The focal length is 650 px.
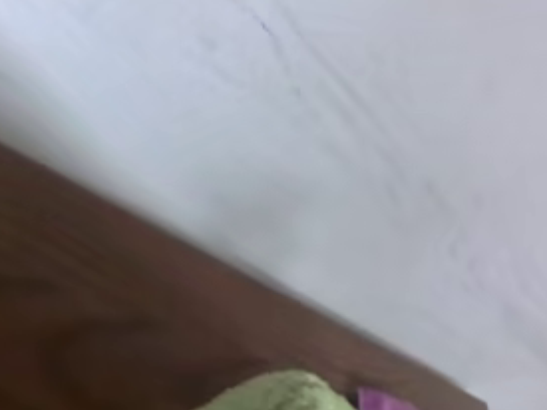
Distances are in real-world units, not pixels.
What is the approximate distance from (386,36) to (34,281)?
23.2cm

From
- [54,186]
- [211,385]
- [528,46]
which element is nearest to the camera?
[528,46]

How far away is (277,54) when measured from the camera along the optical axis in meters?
0.358

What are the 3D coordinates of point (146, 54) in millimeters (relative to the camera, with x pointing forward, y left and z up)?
(354, 67, 78)

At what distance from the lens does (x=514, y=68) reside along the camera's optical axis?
37.4 cm

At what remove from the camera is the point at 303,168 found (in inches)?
17.48

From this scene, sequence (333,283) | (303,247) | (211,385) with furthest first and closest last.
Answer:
(333,283)
(303,247)
(211,385)

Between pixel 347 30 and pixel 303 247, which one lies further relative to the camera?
pixel 303 247

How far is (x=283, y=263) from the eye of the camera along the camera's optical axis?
0.553 metres

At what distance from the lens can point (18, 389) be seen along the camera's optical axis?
0.329 m

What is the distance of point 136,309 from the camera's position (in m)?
0.414

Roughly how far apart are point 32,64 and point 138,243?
0.132 meters

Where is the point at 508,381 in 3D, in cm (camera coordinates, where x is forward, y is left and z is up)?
(93.5, -35.4, -26.5)

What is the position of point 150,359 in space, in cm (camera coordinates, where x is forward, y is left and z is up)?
(41.2, 7.9, -9.9)

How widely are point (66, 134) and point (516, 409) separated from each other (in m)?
0.977

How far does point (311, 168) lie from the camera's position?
0.445 m

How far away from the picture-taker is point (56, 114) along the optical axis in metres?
0.382

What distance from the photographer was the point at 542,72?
14.83 inches

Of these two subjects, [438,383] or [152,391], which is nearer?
[152,391]

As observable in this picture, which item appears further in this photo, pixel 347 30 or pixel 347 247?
pixel 347 247

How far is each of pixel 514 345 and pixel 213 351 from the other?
481 millimetres

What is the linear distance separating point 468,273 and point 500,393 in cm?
48.4

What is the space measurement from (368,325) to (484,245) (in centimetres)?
18.4
